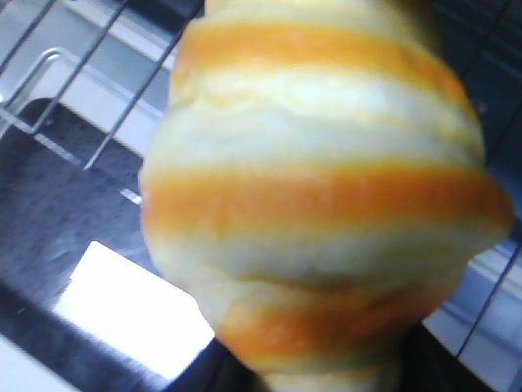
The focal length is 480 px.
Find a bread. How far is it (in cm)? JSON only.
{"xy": [323, 201], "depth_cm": 7.0}
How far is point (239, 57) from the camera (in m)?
0.078
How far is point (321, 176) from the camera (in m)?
0.071
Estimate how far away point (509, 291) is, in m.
0.197
